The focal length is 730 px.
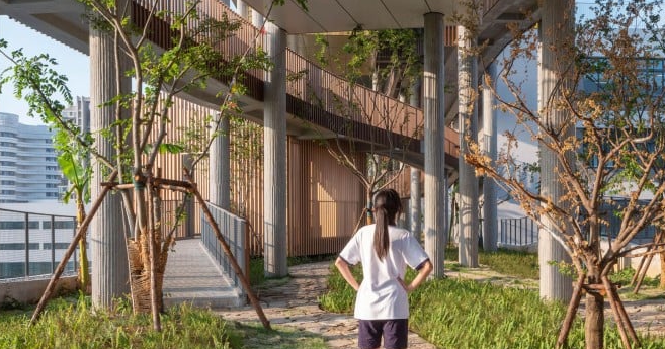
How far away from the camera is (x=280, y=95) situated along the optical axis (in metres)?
15.8

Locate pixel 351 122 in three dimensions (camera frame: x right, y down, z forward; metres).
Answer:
(0.51, -1.28, 18.30)

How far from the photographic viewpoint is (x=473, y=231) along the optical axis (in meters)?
16.9

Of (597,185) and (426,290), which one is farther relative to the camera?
(426,290)

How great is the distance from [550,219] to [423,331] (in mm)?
1919

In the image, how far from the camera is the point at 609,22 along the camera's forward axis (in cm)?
995

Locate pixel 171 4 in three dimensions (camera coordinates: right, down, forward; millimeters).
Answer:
(-2767, -2965, 13244)

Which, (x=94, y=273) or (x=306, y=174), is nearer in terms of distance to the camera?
(x=94, y=273)

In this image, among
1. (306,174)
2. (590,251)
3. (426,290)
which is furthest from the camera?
(306,174)

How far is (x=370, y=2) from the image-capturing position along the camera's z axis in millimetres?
13966

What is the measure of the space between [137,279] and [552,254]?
5.74 metres

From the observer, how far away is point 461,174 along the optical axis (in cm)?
1797

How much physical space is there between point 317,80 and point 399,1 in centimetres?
526

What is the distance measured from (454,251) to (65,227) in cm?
1093

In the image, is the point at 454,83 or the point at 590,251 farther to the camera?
the point at 454,83

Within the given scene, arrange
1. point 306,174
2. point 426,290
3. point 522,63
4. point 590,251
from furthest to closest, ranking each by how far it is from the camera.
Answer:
1. point 522,63
2. point 306,174
3. point 426,290
4. point 590,251

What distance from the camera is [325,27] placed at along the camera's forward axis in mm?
16090

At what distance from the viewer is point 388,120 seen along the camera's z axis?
1880cm

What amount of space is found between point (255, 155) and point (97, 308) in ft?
42.6

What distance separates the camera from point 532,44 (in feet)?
28.9

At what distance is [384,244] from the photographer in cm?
462

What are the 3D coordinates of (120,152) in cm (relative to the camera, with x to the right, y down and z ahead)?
(-230, -24, 840)

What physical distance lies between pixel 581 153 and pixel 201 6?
7372 millimetres
